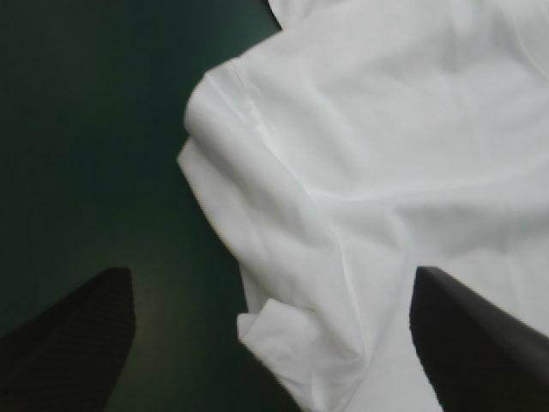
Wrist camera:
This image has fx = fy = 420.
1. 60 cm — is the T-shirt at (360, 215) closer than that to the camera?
Yes.
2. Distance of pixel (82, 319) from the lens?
About 9.1 cm.
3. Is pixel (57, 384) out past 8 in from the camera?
No.
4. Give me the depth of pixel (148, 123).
About 27.7 cm.
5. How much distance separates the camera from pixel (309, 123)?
About 25.3 cm.
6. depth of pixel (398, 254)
About 25.6 cm.
